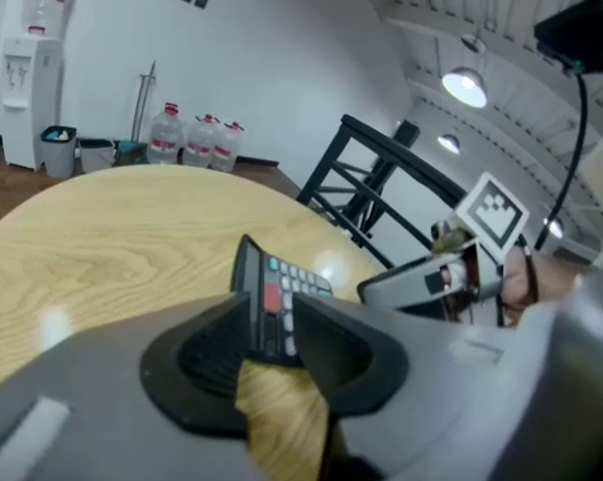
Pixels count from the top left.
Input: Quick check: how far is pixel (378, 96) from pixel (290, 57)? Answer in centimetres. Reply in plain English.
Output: roughly 246.4 centimeters
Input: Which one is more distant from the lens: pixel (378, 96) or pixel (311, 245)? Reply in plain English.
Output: Pixel (378, 96) is deeper.
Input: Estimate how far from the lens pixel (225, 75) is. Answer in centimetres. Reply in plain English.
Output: About 116.2 centimeters from the camera.
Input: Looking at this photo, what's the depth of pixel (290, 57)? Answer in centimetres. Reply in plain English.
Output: About 139.3 centimeters.
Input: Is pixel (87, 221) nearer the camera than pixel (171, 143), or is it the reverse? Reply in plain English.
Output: Pixel (87, 221), it seems.
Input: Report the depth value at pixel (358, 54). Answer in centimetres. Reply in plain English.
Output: About 188.6 centimeters from the camera.
